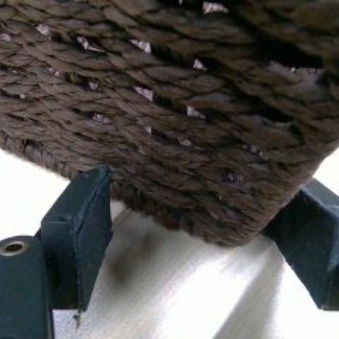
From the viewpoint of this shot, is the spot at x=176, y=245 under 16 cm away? Yes.
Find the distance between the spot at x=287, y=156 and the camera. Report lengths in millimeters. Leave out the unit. 61
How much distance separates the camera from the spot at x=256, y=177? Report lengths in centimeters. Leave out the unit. 7.0
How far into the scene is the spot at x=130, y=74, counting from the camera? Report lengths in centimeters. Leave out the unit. 6.7
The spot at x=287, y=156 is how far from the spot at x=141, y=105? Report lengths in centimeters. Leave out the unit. 3.4
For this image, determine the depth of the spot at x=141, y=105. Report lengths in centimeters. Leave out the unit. 7.2
